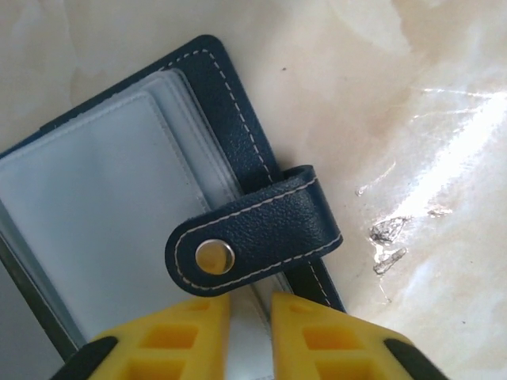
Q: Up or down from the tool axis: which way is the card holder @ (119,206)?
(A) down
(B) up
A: (B) up
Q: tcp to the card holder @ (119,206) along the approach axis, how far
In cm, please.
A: 1.3 centimetres
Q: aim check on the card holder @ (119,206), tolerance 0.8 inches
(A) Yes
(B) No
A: (B) No
